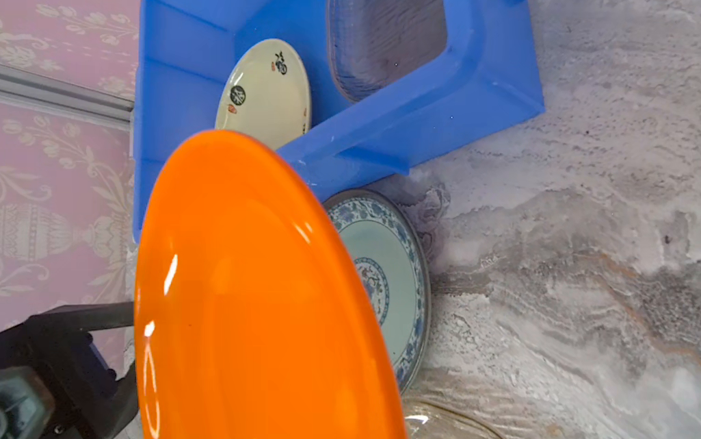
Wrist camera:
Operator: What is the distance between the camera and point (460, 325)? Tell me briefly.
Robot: I'd say 27.8 cm.
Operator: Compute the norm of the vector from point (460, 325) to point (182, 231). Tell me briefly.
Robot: My estimate is 17.8 cm.
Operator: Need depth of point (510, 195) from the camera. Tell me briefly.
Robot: Its depth is about 26.1 cm.
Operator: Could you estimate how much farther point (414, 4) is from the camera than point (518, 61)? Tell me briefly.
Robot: The gap is 9.0 cm.
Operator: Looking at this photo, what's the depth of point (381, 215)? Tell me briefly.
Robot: Roughly 32.7 cm from the viewpoint.
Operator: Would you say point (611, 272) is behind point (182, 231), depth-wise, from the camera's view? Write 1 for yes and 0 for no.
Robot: 1
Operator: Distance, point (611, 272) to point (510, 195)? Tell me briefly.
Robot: Somewhere around 6.9 cm.
